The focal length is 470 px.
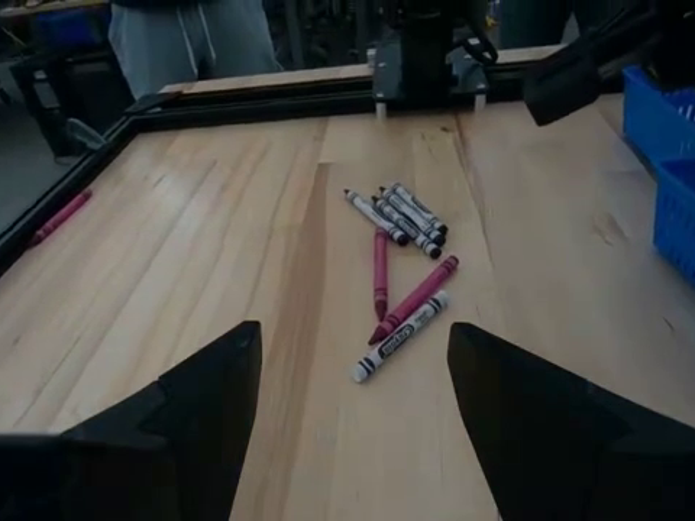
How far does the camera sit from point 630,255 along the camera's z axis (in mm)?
317

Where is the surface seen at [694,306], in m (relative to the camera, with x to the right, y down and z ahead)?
(0.197, 0.026, 0.278)

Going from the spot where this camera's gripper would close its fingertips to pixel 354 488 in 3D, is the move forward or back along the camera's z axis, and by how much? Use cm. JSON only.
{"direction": "forward", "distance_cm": 10.1}

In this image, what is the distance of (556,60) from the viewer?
24.2 cm

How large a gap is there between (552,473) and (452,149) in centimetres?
41.7

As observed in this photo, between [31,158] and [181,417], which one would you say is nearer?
[181,417]

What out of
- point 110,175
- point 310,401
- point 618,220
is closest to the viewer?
point 310,401

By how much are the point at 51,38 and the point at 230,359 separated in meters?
3.369

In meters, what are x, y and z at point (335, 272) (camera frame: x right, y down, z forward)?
(-0.009, 0.009, 0.332)

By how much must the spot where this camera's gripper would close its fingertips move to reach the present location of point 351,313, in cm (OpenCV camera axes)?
(-0.1, 1.4, 19.0)

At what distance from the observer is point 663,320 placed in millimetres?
273

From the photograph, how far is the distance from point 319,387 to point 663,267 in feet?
0.753

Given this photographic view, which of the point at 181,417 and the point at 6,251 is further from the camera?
the point at 6,251

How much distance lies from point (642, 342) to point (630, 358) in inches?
0.59

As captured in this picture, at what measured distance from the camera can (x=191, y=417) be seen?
61mm

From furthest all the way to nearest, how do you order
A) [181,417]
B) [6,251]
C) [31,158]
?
[31,158] > [6,251] > [181,417]

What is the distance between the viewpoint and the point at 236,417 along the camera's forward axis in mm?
83

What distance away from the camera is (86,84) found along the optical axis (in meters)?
2.392

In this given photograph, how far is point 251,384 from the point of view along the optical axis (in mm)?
92

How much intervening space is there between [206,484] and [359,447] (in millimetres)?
171

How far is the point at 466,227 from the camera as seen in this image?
35.8cm

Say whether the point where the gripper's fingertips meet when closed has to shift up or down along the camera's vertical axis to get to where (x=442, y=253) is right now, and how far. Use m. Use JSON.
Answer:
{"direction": "up", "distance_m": 0.025}

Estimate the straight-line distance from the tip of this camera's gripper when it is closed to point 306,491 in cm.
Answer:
13.4

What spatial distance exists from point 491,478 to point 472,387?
0.66 inches

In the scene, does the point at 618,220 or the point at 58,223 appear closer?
the point at 618,220

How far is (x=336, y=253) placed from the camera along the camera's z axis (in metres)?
0.349

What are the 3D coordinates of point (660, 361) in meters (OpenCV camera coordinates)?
(0.162, 0.052, 0.251)
